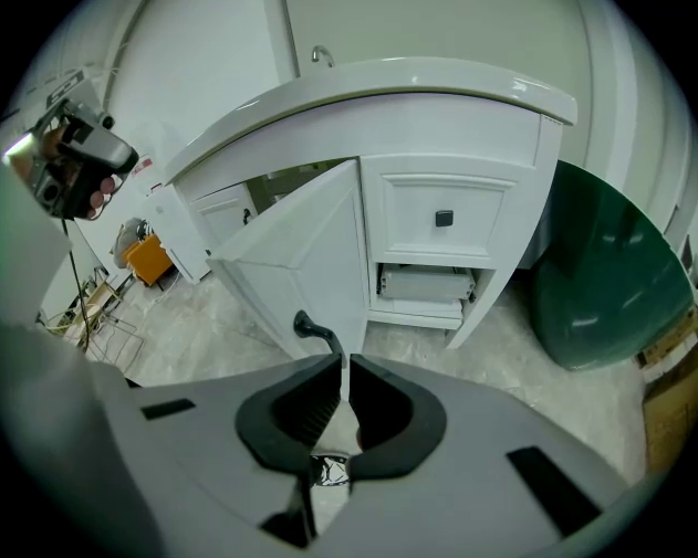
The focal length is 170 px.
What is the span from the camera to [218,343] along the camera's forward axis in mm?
765

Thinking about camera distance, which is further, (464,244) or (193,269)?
(193,269)

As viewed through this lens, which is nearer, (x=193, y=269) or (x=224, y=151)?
(x=224, y=151)

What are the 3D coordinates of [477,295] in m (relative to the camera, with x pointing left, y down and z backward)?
(-0.356, 0.046, -0.399)

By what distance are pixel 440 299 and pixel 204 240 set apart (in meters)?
0.862

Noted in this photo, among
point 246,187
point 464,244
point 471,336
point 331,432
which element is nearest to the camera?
point 464,244

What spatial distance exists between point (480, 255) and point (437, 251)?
94 millimetres

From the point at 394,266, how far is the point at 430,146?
0.980 feet

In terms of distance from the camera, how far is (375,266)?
0.418 metres

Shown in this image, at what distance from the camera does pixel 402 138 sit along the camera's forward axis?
203mm

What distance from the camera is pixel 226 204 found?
1.251 ft

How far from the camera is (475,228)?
0.847 feet

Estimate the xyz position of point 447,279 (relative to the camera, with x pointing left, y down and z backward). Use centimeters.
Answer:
(-26.2, 0.0, -40.9)

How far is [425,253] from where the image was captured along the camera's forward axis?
1.069ft

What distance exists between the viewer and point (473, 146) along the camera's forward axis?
0.176 metres

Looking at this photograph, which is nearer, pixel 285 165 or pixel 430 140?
pixel 430 140

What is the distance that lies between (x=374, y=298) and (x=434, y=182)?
1.186ft

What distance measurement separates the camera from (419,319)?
0.517m

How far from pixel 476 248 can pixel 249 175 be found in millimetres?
505

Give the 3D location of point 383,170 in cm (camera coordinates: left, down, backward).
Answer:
(-5.5, -17.3, -23.7)

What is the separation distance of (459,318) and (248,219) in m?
0.699

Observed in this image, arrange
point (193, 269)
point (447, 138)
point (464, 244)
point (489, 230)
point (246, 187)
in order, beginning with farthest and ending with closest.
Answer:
1. point (193, 269)
2. point (246, 187)
3. point (464, 244)
4. point (489, 230)
5. point (447, 138)

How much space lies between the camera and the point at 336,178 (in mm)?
176
